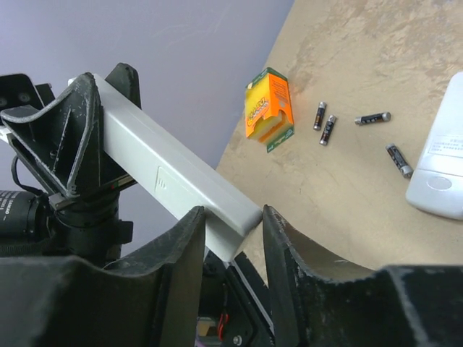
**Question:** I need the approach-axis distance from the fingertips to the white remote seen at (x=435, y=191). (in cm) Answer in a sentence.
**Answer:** Depth-wise, along the approach, the white remote seen at (x=435, y=191) lies in front of the fingers by 6.8 cm.

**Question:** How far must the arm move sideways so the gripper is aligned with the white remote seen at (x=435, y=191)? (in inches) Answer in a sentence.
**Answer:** I need to move sideways to line up with the white remote seen at (x=435, y=191), and the move is 6.9 in right.

